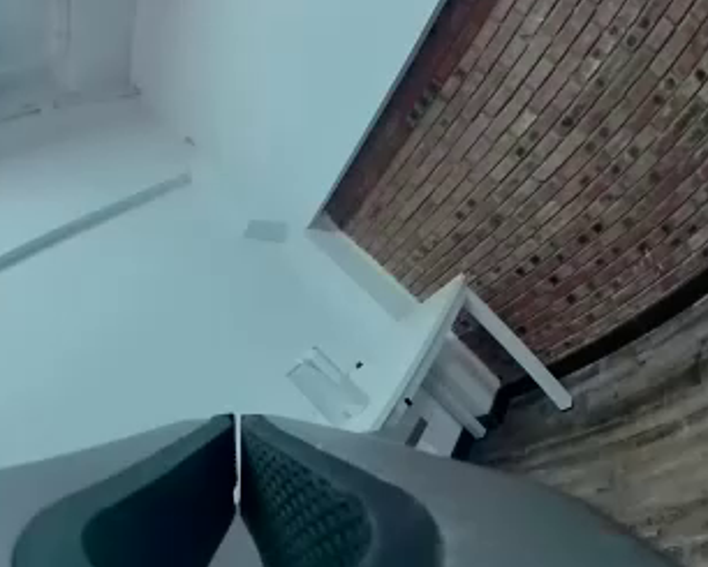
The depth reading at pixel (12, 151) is 1.15 m.
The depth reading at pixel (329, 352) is 1.63 m.
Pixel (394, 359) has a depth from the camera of 1.23 m.
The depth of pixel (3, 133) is 1.14 m.
